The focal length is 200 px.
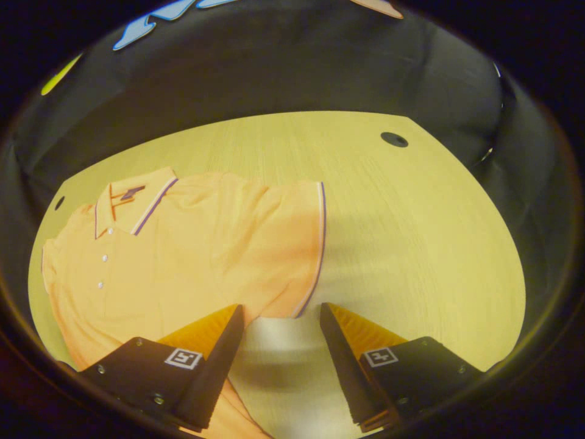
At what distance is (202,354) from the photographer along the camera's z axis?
0.207ft

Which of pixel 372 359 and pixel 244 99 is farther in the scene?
pixel 244 99

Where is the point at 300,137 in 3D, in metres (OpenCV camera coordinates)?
(0.014, -0.155, 0.300)

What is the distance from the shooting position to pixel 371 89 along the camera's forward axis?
318 mm

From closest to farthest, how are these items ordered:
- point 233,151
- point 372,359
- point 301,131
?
point 372,359 < point 233,151 < point 301,131

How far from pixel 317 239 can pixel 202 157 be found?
23.9 centimetres

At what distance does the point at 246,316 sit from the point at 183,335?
0.192 ft

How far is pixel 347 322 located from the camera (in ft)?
0.34

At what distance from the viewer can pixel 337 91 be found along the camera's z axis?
0.33 meters

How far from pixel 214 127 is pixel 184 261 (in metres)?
0.34

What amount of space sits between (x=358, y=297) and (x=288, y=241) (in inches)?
3.28

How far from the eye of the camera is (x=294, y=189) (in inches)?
8.54

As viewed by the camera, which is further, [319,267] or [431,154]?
[431,154]

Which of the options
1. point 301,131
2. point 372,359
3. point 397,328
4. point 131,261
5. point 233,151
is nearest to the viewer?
point 372,359

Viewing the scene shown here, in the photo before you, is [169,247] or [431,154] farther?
[431,154]

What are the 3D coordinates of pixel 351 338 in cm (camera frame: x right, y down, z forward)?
(3.3, 7.2, 8.4)

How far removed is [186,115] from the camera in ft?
1.08

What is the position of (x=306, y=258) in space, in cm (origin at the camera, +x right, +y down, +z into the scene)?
(1.2, 3.7, 16.3)

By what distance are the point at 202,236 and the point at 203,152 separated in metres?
0.19

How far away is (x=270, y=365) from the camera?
10.4cm

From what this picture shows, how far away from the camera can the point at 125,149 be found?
345 mm

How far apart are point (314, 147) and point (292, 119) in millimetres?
136

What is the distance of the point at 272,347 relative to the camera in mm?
115
